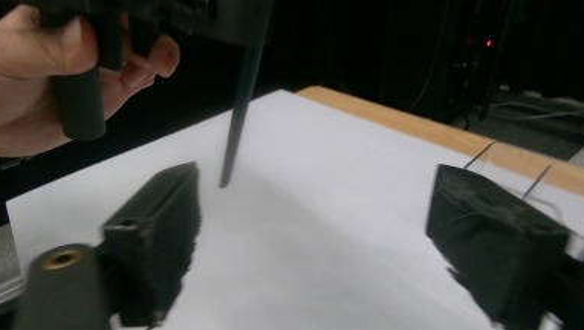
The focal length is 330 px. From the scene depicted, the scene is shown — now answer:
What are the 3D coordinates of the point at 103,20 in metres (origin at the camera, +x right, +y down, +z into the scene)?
(-0.084, -0.065, 0.145)

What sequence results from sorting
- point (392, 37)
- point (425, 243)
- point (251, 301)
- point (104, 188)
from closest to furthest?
point (251, 301) → point (425, 243) → point (104, 188) → point (392, 37)

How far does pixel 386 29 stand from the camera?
1.413m

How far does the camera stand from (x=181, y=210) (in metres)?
0.084

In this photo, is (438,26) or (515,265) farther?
(438,26)

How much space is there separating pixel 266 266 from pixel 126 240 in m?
0.272

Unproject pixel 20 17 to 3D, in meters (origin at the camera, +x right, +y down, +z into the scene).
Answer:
(-0.135, -0.073, 0.160)

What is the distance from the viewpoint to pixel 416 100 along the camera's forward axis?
153.0 cm

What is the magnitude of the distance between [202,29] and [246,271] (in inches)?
9.69

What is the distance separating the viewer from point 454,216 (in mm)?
79

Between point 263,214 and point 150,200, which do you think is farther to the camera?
point 263,214

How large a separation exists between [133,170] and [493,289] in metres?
0.504

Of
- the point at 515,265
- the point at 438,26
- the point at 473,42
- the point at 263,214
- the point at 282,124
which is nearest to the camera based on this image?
the point at 515,265

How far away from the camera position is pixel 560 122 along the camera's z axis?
5.603 feet

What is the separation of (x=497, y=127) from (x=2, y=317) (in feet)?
6.596

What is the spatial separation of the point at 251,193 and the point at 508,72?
2.040m

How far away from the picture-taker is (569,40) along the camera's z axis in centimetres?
167.1

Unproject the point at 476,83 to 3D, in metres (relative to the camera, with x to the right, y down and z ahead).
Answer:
(0.974, -0.433, 1.792)

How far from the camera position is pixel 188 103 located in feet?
3.991

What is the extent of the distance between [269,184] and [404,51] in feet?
4.032

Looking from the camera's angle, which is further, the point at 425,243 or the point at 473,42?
the point at 473,42

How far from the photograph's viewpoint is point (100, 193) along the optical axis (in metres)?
0.450

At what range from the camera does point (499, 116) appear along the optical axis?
181.0cm
